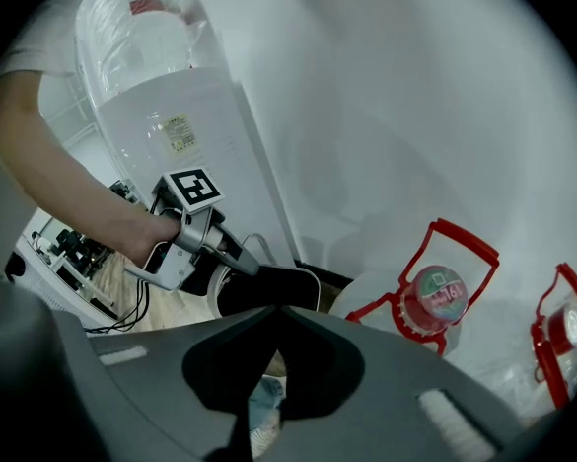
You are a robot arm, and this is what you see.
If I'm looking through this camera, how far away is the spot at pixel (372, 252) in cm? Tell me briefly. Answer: Its depth is about 38.6 cm.
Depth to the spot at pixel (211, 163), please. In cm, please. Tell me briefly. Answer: 27.6 cm, roughly.
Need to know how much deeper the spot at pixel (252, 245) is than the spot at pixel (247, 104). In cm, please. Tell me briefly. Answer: 14.1 cm.
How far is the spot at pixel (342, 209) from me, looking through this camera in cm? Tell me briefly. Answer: That's 35.6 cm.
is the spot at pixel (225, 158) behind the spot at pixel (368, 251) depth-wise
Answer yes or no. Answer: No.
